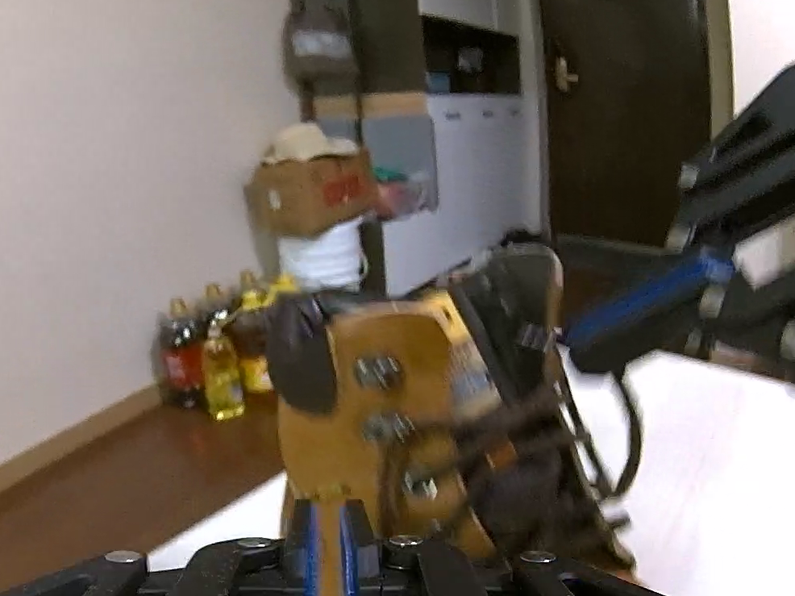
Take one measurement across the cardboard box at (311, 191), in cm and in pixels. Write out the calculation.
Actual size ≈ 26.8 cm
Edges: (307, 162), (318, 233)
Size in pixels = √((318 − 307)² + (233 − 162)²) = 72 px
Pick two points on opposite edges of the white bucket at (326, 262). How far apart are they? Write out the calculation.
Actual size ≈ 32.9 cm
Edges: (280, 264), (362, 252)
Size in pixels = √((362 − 280)² + (264 − 252)²) = 83 px
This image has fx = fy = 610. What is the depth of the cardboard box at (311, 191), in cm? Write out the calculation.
Distance from the camera = focal length × actual size ÷ size in pixels = 610 × 26.8 ÷ 72 = 227.1 cm
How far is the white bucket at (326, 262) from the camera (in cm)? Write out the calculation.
Distance from the camera = focal length × actual size ÷ size in pixels = 610 × 32.9 ÷ 83 = 241.8 cm
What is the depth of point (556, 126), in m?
3.494
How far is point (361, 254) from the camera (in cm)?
245.0
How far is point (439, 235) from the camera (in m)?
2.770
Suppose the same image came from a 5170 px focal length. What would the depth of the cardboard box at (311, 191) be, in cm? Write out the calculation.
Distance from the camera = focal length × actual size ÷ size in pixels = 5170 × 26.8 ÷ 72 = 1924.4 cm
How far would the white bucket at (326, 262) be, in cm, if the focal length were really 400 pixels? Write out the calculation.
Distance from the camera = focal length × actual size ÷ size in pixels = 400 × 32.9 ÷ 83 = 158.6 cm
